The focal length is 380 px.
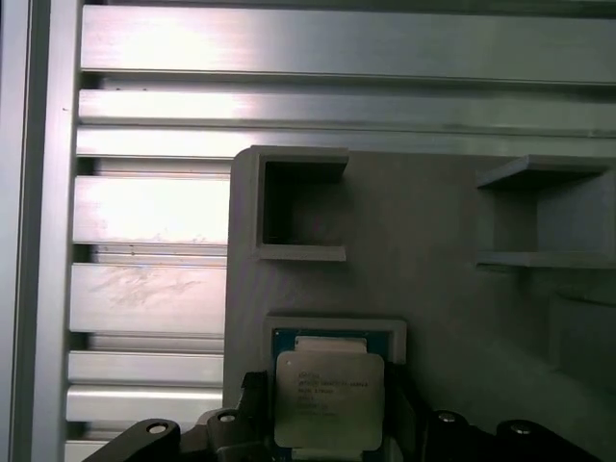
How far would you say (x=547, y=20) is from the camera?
17.7 centimetres

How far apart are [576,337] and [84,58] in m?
0.246

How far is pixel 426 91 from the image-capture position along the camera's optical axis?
0.177 metres

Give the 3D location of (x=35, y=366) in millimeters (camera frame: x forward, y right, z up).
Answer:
(171, -123, -59)

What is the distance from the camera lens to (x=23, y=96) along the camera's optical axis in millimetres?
174

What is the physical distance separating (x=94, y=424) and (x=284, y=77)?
0.595ft

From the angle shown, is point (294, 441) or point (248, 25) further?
point (248, 25)

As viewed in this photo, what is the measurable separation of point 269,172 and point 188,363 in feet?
0.316

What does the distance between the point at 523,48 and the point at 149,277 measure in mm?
202

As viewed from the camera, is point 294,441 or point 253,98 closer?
point 294,441

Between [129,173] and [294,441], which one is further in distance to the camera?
[129,173]

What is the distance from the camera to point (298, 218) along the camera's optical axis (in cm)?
16.7

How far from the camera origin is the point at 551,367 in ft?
0.542

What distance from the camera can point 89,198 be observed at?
17.4 cm

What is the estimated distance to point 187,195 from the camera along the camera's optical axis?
0.174 metres

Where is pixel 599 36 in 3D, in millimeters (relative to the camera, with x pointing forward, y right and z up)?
(177, 137, 93)

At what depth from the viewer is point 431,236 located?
0.546 feet

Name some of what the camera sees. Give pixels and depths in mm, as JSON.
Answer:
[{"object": "cpu", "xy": [330, 399], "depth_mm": 146}, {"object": "white-rimmed square pocket", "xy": [334, 332], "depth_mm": 153}, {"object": "grey fixture plate", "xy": [434, 289], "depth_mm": 166}, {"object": "ribbed aluminium table", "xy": [144, 211], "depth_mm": 174}]
